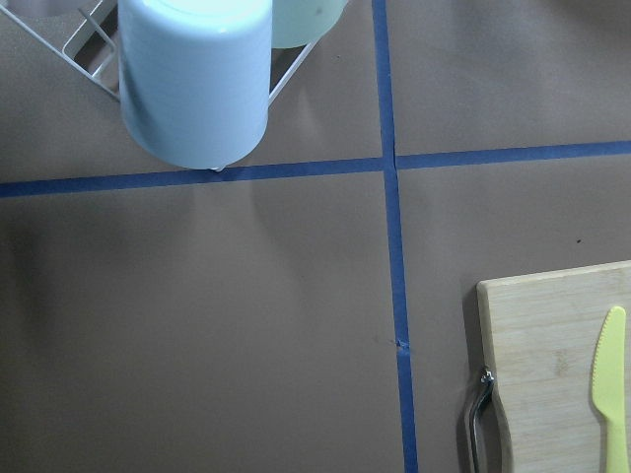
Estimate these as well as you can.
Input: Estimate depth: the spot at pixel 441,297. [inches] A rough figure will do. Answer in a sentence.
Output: I'd say 13 inches.
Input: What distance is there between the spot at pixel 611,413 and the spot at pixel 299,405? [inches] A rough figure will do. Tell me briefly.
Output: 9 inches or so.
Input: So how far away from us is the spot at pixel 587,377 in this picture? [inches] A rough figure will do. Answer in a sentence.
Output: The spot at pixel 587,377 sits about 13 inches away.
